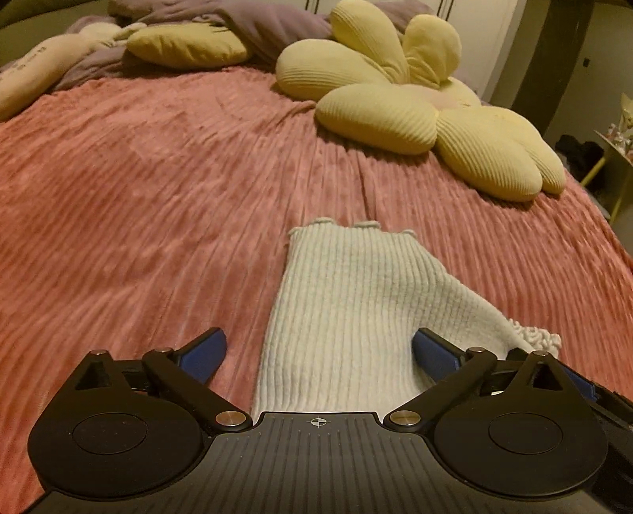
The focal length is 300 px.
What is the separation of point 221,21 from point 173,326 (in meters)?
0.67

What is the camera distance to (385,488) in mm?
41

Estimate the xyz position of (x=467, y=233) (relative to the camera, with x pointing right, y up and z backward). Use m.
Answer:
(0.134, 0.024, -0.239)

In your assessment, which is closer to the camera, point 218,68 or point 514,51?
point 218,68

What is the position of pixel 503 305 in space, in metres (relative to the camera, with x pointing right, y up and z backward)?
(0.141, -0.033, -0.192)

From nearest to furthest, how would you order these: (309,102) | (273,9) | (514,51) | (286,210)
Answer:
1. (286,210)
2. (309,102)
3. (273,9)
4. (514,51)

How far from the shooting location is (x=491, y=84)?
4.868ft

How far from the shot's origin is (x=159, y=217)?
0.639 feet

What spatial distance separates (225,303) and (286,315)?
43mm

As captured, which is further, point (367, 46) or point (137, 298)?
point (367, 46)

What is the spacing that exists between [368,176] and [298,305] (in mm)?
174

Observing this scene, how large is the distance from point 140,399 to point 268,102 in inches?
16.06

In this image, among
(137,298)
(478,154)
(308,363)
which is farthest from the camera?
(478,154)

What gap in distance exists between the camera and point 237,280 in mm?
168

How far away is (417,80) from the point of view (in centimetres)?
47.5

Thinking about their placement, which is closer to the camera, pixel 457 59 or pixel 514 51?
pixel 457 59

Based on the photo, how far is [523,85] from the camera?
244.8 cm

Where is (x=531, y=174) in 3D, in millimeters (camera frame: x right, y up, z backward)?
(269, 109, -290)

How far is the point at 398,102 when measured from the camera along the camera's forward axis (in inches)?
11.91

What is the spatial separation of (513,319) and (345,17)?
0.51 metres

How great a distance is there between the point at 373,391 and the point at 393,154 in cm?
27.8

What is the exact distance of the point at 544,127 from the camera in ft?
6.89

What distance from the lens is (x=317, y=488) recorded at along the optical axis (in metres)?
0.04
